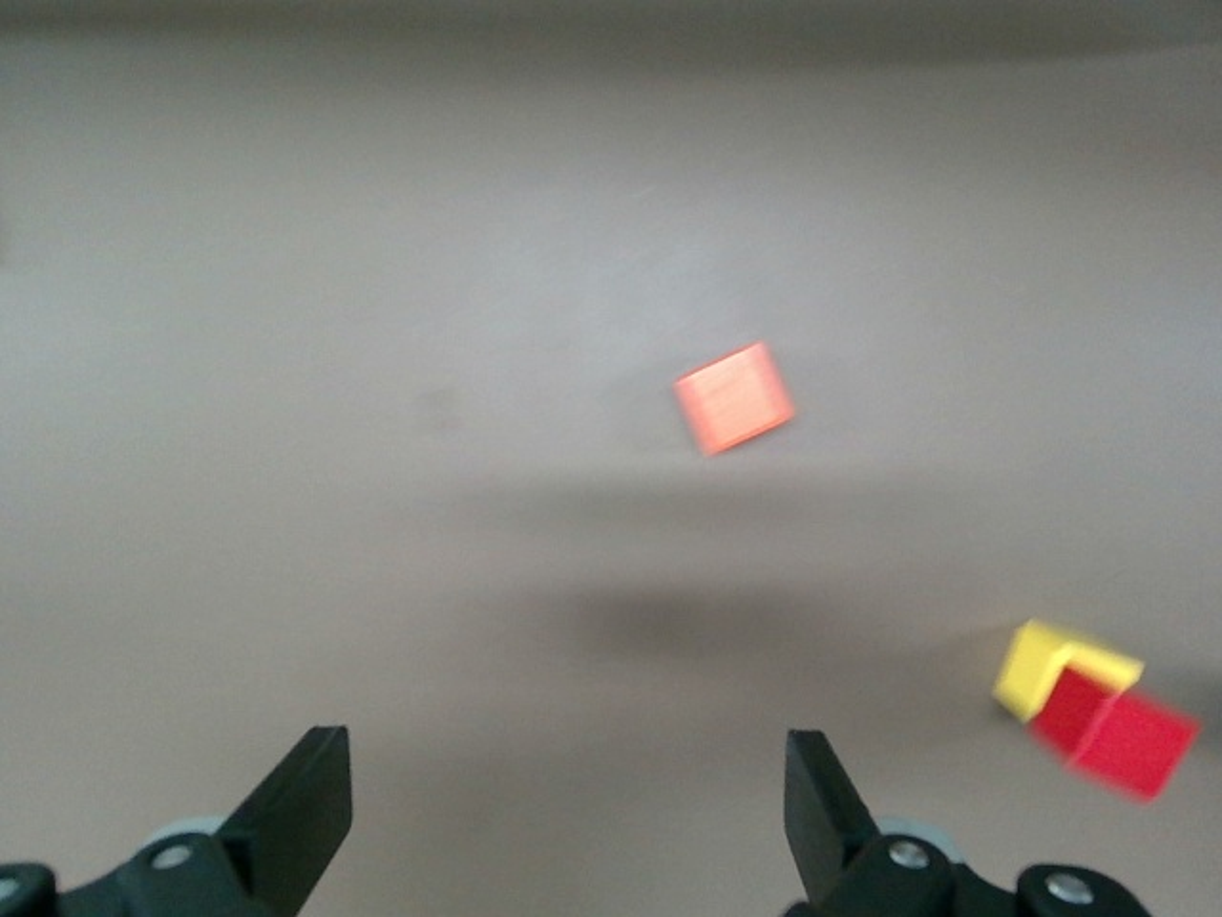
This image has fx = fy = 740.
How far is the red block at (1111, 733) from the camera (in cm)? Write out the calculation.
Actual size ~ 5.0 cm
Opposite edges: (1091, 774), (1132, 692)
Apparent size = sqrt((1132 - 1091)**2 + (774 - 692)**2) = 92 px
Depth = focal length * actual size / apparent size = 740 * 5.0 / 92 = 40.2 cm
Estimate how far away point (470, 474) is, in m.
0.504
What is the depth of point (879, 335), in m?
0.472
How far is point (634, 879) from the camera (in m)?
0.534
